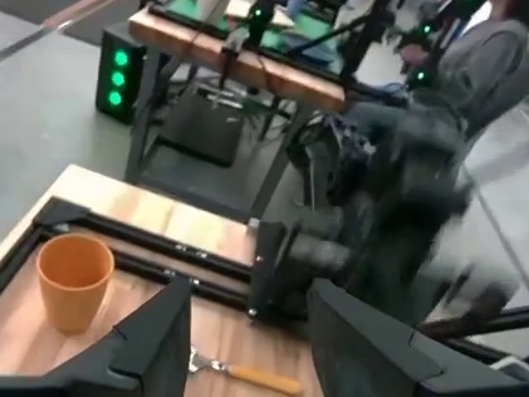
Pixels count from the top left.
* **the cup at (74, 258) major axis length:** 11.7 centimetres
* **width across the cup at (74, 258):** 6.6 centimetres
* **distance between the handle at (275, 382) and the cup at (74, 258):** 29.2 centimetres
